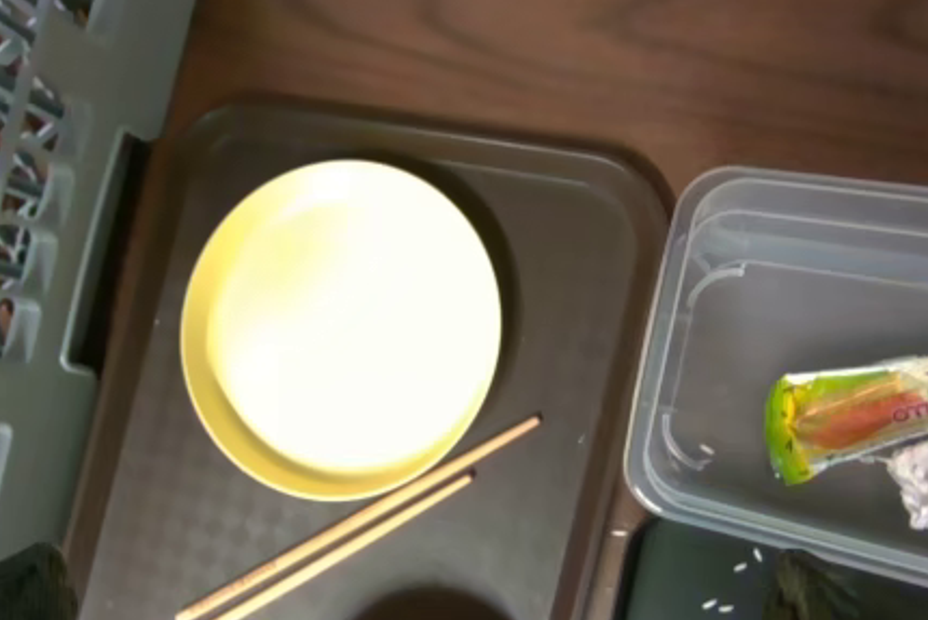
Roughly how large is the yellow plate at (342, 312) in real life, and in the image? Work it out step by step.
Physical span ≈ 18.6 cm
Edge pixels: (340, 160), (340, 497)
Span in the image = 497 - 160 = 337 px
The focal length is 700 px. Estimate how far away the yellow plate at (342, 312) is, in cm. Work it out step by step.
Distance = focal length × physical span / span in the image = 700 × 18.6 / 337 = 38.6 cm
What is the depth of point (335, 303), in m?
0.402
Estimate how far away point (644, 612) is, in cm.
34.6
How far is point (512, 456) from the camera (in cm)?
37.0
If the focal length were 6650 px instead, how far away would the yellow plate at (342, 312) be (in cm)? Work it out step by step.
Distance = focal length × physical span / span in the image = 6650 × 18.6 / 337 = 367.0 cm
